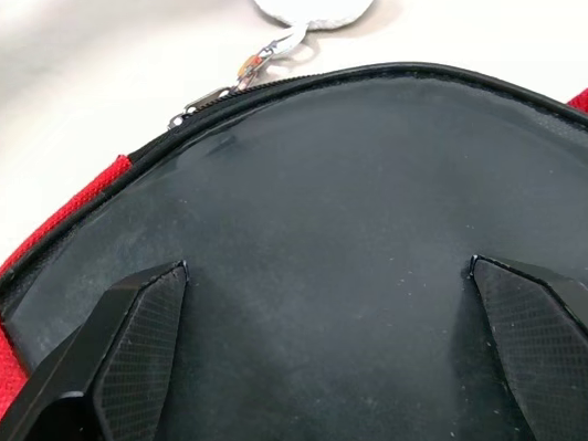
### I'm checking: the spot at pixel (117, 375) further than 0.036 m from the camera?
Yes.

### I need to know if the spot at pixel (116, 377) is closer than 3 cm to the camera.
No.

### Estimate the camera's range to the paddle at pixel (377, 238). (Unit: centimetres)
Around 10.8 cm.

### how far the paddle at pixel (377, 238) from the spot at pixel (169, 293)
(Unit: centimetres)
Around 5.2 cm.

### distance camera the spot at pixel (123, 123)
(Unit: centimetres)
Around 15.4 cm.

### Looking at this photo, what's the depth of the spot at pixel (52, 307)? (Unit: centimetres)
Around 9.5 cm.

